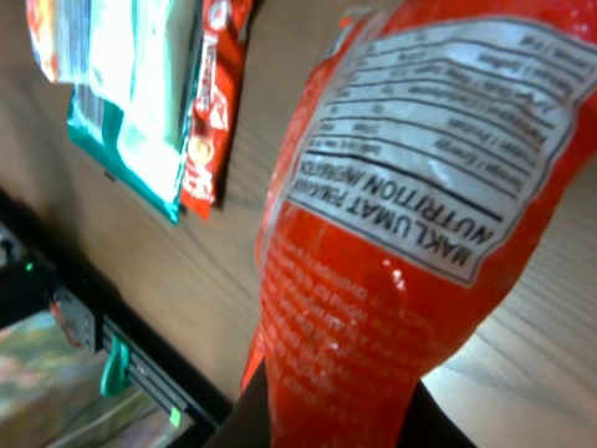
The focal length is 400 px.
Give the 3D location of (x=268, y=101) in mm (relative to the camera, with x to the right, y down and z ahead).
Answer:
(-17, -70, 232)

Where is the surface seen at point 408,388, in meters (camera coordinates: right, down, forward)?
(0.017, 0.026, 0.063)

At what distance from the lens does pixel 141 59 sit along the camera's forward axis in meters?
0.234

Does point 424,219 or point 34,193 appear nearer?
point 424,219

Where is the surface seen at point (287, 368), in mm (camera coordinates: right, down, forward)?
(-2, 24, 66)

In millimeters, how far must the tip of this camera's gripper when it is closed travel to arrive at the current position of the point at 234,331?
243

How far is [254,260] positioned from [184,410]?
188 millimetres

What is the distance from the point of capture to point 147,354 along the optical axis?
392 mm

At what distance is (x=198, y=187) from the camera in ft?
0.899

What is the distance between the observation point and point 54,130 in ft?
1.283

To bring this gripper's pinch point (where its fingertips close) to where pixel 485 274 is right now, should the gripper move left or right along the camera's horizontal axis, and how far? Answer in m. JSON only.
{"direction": "right", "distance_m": 0.024}

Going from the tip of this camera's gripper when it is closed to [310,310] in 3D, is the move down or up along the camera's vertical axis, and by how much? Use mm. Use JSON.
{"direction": "up", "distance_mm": 20}

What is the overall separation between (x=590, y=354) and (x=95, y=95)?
1.140ft

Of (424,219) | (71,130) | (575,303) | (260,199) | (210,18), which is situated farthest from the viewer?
(71,130)

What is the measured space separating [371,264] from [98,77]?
0.264 metres

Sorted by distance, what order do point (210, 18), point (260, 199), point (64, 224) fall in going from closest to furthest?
point (210, 18) → point (260, 199) → point (64, 224)

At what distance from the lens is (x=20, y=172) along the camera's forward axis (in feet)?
1.544

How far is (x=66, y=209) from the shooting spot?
1.423 ft

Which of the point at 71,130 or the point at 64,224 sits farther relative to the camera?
the point at 64,224

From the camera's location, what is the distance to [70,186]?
16.14 inches

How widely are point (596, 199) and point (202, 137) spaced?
0.211 meters

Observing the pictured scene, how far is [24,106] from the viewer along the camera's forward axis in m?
0.412

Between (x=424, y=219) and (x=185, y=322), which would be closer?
(x=424, y=219)

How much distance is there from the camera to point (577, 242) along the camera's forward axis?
15.9 cm

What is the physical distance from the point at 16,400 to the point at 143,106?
1.535 meters

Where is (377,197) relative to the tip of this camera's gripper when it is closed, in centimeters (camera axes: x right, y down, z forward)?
(0.7, -3.9, -2.9)

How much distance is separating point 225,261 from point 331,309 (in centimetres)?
24.6
